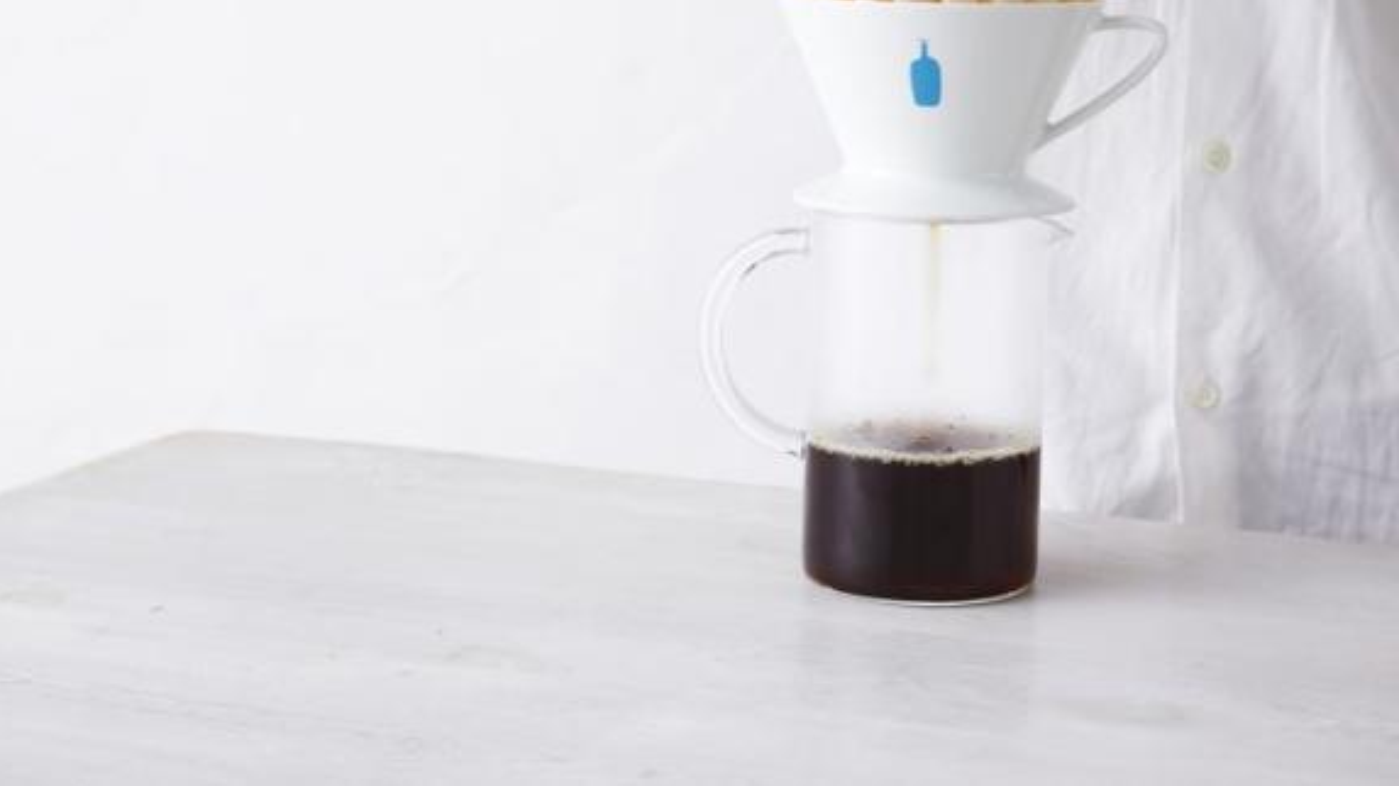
Quick one: depth of the white ceramic dripper?
Answer:
4.4ft
I'm trying to tell which is farther from the camera, the dripper base or the spot at pixel <1099, 235>.
Answer:
the spot at pixel <1099, 235>
Please report the distance between the lens and the carafe handle at <716, 340>.
Answer:
4.6ft
